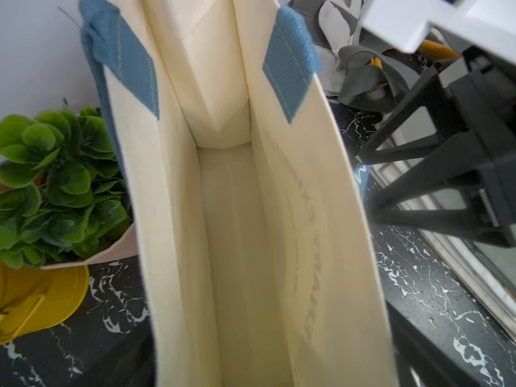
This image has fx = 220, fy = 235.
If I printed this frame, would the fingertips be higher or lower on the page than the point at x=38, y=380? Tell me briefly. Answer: The fingertips are higher in the frame.
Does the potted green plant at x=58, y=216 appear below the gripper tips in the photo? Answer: No.
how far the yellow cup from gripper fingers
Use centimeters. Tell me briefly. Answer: approx 26.2 cm
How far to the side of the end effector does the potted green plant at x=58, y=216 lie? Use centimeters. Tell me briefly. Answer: Just about 16.6 cm left.
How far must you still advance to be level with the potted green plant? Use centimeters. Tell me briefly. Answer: Estimated 7.5 cm.
